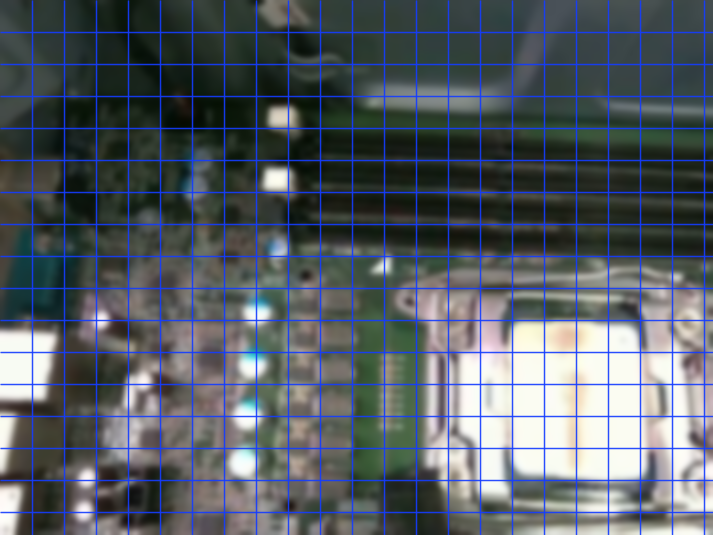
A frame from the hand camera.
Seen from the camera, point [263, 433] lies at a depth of seventeen centimetres.
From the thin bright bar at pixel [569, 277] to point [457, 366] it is four centimetres.
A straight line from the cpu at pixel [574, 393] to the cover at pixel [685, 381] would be three centimetres long.
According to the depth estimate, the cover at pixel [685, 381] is sixteen centimetres from the camera.
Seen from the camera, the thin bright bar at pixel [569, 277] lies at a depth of seventeen centimetres.
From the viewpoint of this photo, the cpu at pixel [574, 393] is sixteen centimetres away.
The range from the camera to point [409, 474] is fifteen centimetres.
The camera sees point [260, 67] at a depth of eighteen centimetres.
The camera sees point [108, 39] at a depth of sixteen centimetres.
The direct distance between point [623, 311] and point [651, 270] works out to two centimetres.
